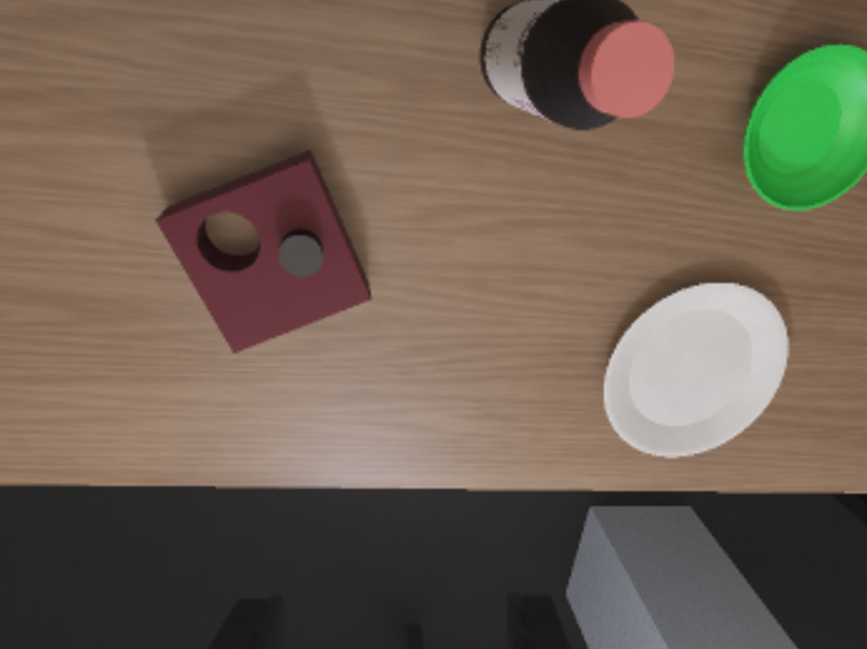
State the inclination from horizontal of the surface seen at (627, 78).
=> around 0°
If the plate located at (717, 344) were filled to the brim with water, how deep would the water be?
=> around 0.8 centimetres
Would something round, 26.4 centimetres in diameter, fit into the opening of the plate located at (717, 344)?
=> no
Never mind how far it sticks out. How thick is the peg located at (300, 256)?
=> around 2.2 centimetres
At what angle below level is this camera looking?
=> around 66°
